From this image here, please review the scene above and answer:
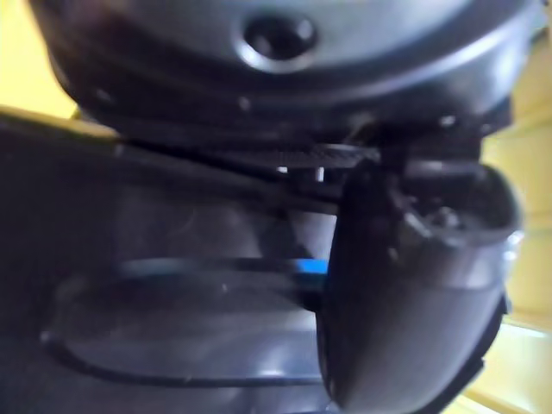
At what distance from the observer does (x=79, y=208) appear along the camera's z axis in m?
0.078

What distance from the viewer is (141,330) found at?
9.4 cm

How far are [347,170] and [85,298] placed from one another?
9.6 cm

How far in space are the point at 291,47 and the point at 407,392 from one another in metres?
0.087

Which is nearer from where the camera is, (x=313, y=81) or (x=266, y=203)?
(x=313, y=81)

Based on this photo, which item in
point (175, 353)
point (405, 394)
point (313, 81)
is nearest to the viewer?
point (313, 81)

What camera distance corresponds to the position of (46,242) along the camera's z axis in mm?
80

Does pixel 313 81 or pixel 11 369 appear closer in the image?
pixel 313 81

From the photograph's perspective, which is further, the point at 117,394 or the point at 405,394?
the point at 117,394

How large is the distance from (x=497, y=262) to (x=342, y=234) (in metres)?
0.033

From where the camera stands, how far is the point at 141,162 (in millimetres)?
76

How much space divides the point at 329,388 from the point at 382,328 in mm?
33

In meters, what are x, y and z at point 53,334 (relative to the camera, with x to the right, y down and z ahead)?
(-0.082, 0.040, 0.090)

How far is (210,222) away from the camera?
8.8 centimetres

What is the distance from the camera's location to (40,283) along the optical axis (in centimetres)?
8.4

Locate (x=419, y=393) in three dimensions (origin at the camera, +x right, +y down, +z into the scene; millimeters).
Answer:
(37, 48, 71)

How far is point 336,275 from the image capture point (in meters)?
0.074

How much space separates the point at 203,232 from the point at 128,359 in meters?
0.058

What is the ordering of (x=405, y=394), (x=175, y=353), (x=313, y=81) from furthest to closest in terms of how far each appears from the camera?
(x=175, y=353), (x=405, y=394), (x=313, y=81)

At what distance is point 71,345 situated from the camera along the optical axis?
92 mm

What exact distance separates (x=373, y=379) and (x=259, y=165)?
69 millimetres

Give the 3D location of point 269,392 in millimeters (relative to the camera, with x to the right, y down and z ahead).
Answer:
(-8, 76, 115)

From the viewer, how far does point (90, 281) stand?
0.283 feet
